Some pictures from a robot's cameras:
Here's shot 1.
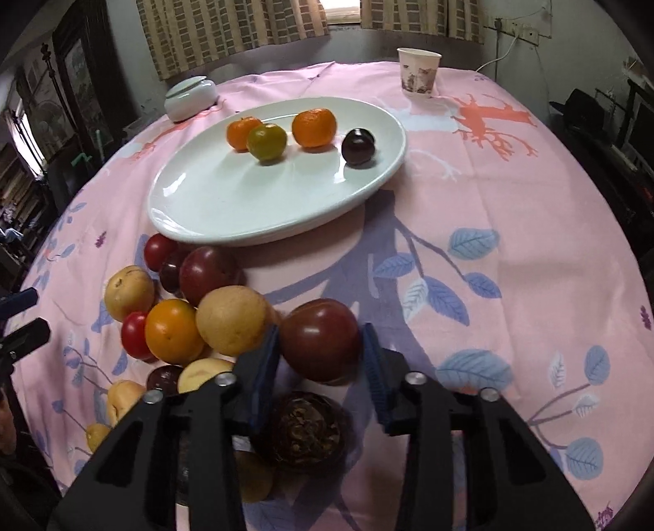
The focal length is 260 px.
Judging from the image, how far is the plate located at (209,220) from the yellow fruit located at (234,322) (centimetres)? Around 12.4 centimetres
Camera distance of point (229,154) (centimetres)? Around 26.7 centimetres
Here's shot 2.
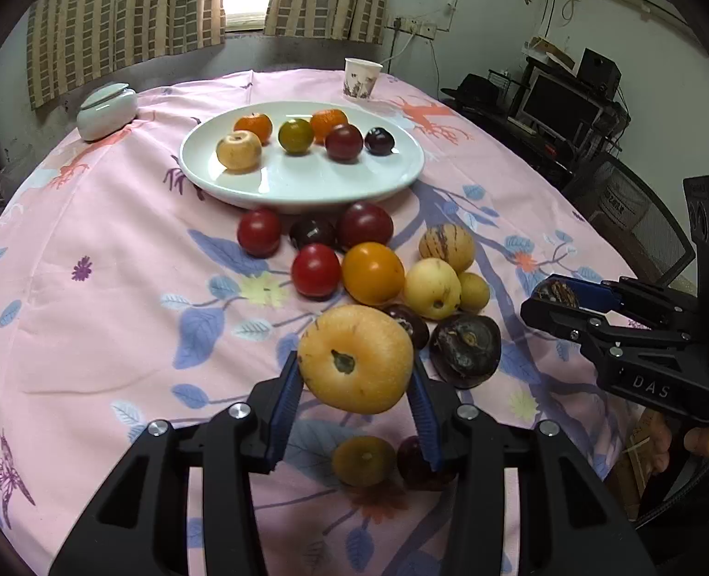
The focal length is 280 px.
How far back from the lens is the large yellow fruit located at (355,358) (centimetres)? Around 9.7 centimetres
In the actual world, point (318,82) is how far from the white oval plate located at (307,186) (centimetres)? Around 45.7 centimetres
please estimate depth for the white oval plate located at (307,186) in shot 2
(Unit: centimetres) Around 24.3 centimetres
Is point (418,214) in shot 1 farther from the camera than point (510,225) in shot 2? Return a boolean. False
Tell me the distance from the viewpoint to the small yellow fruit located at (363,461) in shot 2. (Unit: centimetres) Around 10.3 centimetres
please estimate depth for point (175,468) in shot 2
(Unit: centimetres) Around 5.4 centimetres
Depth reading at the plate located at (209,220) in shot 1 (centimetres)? Around 19.9 centimetres
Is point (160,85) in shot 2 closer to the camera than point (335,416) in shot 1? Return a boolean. False
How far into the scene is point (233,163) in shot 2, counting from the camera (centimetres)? Around 22.9 centimetres
